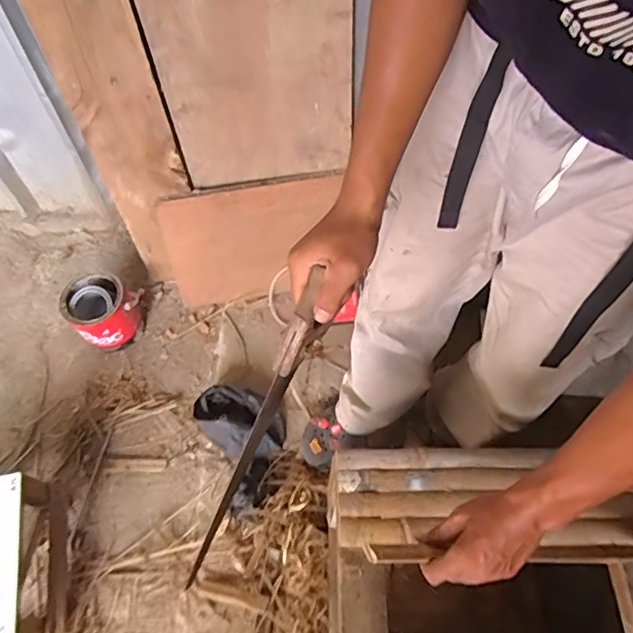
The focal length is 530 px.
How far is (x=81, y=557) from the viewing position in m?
1.118

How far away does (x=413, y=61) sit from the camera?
455mm

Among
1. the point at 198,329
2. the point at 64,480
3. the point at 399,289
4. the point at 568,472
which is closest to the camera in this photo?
the point at 568,472

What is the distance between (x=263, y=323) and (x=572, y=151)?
0.972 meters

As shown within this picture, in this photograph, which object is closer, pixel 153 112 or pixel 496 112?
pixel 496 112

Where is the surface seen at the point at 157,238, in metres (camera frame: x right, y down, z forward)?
(-0.397, -0.194, 1.325)

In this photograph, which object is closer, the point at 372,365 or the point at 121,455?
the point at 372,365

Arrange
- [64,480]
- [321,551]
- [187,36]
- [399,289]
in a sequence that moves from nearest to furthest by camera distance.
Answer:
[399,289], [187,36], [321,551], [64,480]

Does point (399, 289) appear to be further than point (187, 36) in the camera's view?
No

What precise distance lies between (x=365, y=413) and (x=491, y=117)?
721 millimetres

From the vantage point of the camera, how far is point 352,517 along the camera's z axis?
683mm

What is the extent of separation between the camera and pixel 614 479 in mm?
440

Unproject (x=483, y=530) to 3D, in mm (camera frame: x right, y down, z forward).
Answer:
(166, 213, 529)

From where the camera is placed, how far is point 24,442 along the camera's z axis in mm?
1244

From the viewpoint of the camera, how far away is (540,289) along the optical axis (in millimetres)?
633

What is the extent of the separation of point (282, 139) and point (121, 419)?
0.752 metres

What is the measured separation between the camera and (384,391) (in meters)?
1.062

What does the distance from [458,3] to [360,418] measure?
82.8 centimetres

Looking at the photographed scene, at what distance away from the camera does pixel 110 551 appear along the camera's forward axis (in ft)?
3.717

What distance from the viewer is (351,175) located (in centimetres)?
47.8

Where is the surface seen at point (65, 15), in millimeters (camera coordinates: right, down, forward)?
(-434, -520, 921)

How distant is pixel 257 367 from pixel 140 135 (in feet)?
1.884

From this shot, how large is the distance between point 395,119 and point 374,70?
1.77 inches
